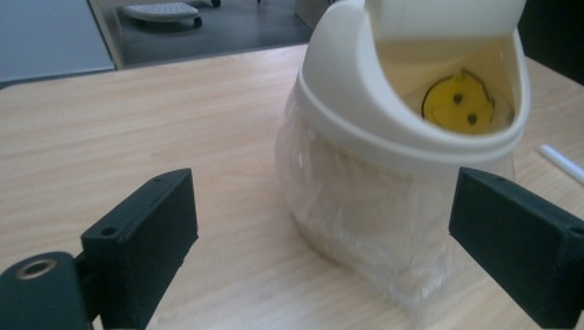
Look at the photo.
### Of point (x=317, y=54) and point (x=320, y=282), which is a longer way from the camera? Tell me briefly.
It's point (x=320, y=282).

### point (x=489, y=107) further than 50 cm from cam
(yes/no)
No

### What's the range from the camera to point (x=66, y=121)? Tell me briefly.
The camera is 33.4 cm from point (x=66, y=121).

